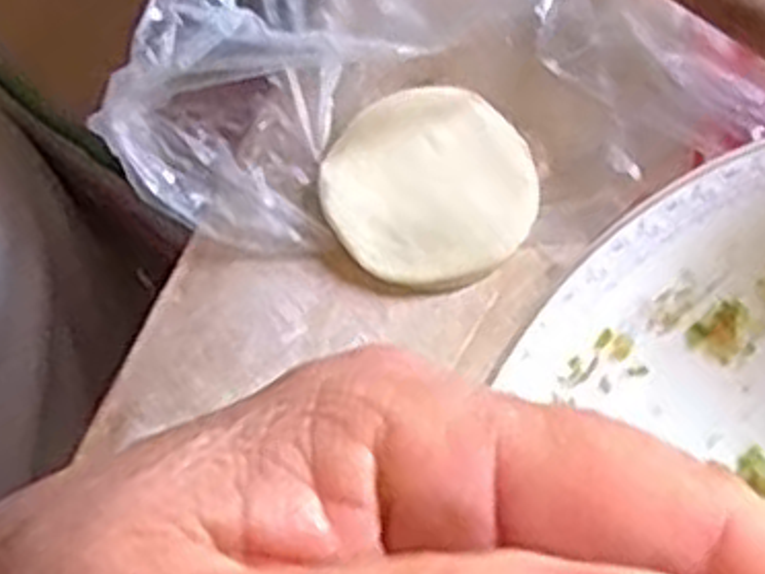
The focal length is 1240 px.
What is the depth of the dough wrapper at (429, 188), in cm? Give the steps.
Edges: (317, 190), (541, 190)
True size: about 6.0 cm
Size in pixels = 541 - 317 = 224 px
Depth = focal length * true size / size in pixels = 1240 * 6.0 / 224 = 33.2 cm
